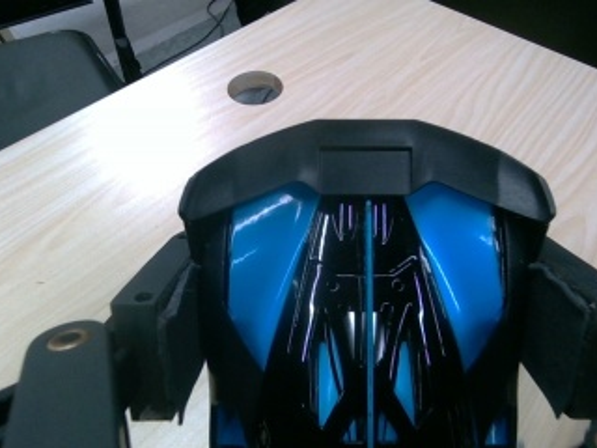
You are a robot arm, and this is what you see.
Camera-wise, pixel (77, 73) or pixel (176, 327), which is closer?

pixel (176, 327)

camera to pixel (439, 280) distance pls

2.8 inches

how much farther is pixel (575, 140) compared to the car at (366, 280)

9.9 inches

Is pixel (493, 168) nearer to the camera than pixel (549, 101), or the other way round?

pixel (493, 168)

